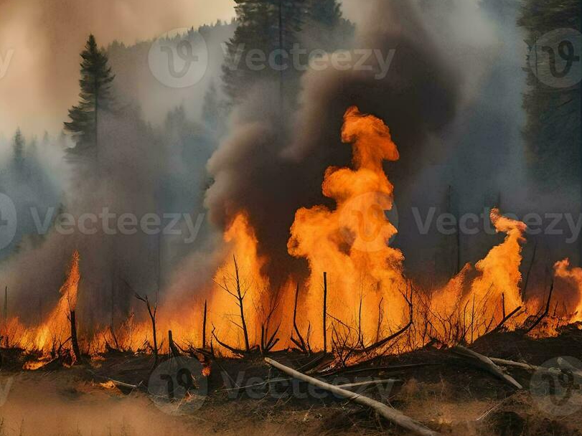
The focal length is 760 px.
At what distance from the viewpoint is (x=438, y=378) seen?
41.3 ft

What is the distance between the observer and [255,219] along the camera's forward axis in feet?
77.4

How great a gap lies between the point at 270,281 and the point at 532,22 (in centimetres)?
1927

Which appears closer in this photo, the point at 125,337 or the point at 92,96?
the point at 125,337

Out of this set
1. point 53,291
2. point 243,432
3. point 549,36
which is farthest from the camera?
point 53,291

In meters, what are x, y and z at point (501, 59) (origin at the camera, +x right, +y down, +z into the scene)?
(12.88, -9.69, 48.07)

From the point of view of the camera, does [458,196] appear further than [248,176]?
Yes

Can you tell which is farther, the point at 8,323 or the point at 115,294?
the point at 115,294

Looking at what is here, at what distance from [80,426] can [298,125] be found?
54.8 feet

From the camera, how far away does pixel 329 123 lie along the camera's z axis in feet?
82.5

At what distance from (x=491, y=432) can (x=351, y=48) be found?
32.2m

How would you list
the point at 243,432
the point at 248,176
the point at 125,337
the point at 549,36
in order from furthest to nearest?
the point at 549,36 > the point at 248,176 > the point at 125,337 > the point at 243,432

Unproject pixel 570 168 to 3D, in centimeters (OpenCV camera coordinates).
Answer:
(1248, -222, 3525)

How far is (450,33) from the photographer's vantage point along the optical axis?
163 ft

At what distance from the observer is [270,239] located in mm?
24272

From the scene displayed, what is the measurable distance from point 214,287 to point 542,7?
809 inches

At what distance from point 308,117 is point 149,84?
47624 millimetres

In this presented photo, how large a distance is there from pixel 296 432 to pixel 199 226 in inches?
1228

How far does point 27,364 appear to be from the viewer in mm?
16877

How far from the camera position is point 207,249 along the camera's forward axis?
124ft

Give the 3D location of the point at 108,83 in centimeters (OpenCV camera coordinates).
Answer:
(-1001, -736, 4090)

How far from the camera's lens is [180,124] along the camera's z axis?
51.7m

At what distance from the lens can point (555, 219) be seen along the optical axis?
35.1m
